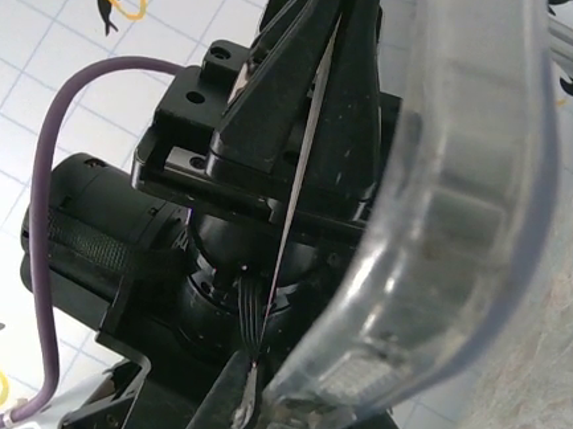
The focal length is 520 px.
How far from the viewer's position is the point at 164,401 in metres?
0.229

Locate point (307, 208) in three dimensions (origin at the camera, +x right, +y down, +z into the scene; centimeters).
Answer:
(0.6, -0.2, 16.0)

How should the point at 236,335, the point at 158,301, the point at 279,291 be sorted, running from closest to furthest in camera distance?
the point at 279,291 → the point at 236,335 → the point at 158,301

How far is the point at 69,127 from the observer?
27.30 inches

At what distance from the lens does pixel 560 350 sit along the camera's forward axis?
0.500 metres

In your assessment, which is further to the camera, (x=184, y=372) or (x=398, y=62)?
(x=184, y=372)

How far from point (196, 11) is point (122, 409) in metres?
0.609

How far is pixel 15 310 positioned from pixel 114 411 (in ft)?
1.673

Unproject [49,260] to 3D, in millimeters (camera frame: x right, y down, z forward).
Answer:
(-107, 21, 234)

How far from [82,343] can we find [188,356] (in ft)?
1.526

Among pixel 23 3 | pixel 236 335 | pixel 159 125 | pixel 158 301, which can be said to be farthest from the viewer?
pixel 23 3

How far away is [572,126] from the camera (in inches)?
28.68

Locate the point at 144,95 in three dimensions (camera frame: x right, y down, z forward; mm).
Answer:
(-195, -163, 703)

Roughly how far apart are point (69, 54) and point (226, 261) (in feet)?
2.039

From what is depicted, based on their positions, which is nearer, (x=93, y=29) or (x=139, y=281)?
(x=139, y=281)

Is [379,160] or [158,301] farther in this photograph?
[158,301]

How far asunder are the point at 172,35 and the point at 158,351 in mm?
577

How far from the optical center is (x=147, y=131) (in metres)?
0.171

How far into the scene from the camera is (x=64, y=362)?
0.644 meters

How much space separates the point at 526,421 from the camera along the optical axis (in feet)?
1.623

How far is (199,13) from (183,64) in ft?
0.255

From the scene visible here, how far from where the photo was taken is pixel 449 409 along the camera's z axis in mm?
678

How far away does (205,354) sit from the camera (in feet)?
0.777
